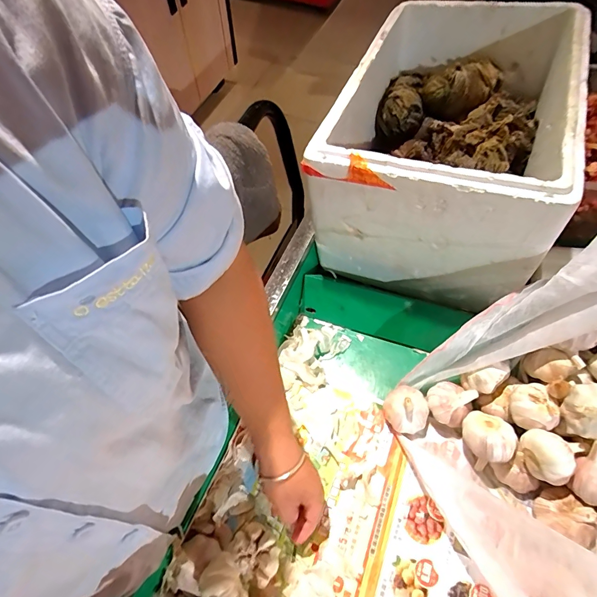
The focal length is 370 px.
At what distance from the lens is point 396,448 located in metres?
0.470

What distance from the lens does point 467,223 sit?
0.412 metres

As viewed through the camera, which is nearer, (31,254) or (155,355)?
(31,254)

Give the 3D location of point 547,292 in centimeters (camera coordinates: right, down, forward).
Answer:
(26.9, -0.7, 39.6)

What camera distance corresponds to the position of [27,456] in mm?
171

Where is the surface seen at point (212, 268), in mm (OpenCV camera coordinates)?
(-69, -25, 302)

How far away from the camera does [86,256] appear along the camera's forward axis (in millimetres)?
169

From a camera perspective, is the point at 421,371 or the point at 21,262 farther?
the point at 421,371

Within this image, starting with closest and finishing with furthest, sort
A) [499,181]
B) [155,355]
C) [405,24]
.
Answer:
[155,355], [499,181], [405,24]

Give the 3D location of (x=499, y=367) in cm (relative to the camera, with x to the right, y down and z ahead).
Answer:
(24.1, 8.2, 44.2)

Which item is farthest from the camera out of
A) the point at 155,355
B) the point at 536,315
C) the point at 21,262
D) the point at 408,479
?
the point at 408,479

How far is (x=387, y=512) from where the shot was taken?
438 mm

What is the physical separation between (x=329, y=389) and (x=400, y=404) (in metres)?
0.102

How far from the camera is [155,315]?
8.05 inches

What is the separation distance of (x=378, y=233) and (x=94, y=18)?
1.263ft

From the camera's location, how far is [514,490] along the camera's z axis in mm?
423

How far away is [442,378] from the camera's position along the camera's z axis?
0.472 meters

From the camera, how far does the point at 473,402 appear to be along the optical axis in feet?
1.481

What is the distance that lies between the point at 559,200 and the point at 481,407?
0.841 ft

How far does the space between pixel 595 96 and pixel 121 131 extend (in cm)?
71.8

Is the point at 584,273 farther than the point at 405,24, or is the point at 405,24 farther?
the point at 405,24

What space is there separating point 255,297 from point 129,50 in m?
0.211

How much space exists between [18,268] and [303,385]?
16.49 inches
